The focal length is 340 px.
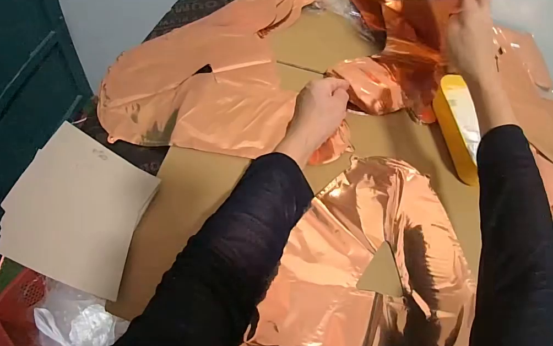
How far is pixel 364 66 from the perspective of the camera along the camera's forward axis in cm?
56.0

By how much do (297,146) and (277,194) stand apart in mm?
72

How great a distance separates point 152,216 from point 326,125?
0.25m

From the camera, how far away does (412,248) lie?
40.9 centimetres

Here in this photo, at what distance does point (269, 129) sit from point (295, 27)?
24.5 centimetres

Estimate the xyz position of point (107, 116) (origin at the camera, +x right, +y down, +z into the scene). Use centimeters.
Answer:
(-26.5, -8.1, 47.6)

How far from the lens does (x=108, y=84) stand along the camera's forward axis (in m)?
0.51

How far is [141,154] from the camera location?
1.455 ft

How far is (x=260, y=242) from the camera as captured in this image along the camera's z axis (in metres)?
0.34

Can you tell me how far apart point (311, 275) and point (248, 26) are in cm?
45.2

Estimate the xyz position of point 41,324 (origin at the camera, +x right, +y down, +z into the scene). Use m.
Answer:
(-0.698, 0.463, 0.745)

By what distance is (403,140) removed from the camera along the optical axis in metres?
0.49

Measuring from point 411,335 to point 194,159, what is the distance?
0.36 m

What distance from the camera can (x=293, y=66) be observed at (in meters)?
0.55

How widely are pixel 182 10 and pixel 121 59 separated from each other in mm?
182

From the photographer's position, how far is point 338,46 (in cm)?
58.3

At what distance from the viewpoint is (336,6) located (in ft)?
2.08

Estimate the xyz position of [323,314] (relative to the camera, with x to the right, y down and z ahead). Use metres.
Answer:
(0.051, 0.165, 0.363)
